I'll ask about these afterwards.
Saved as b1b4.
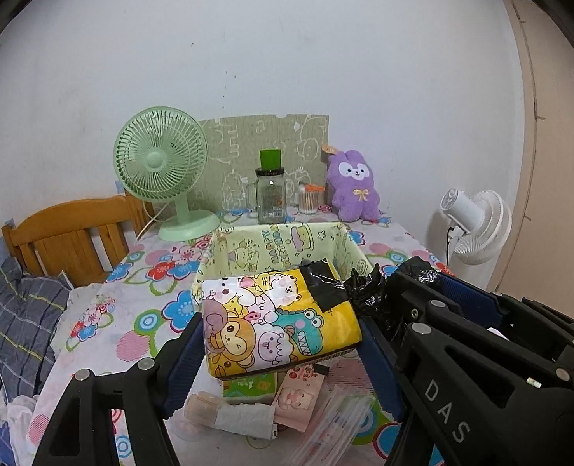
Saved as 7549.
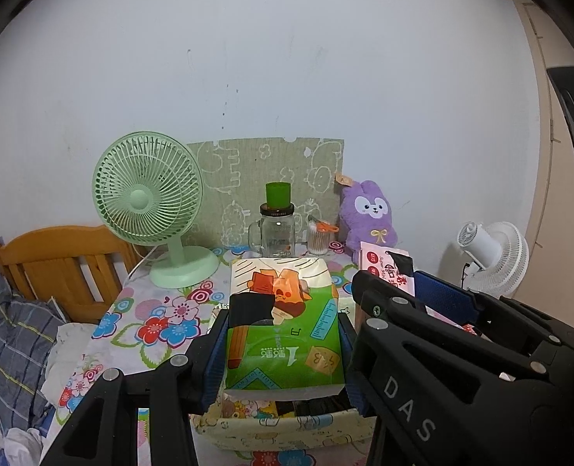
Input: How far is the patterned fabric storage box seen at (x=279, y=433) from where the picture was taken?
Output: 0.142 meters
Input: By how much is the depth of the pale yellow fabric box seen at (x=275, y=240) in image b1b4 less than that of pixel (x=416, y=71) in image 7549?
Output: 0.143 meters
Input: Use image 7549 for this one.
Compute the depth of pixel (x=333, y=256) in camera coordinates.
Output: 0.586 meters
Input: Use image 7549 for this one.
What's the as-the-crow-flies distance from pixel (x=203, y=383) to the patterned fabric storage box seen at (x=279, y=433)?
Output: 0.140 meters
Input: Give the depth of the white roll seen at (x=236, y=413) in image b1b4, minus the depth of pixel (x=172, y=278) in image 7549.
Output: -0.296 meters
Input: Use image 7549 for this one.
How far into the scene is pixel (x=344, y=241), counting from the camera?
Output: 0.654 meters
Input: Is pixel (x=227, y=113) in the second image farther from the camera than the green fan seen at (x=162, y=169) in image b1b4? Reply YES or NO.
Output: YES
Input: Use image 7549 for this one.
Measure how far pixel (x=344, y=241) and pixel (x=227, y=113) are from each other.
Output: 0.459 meters
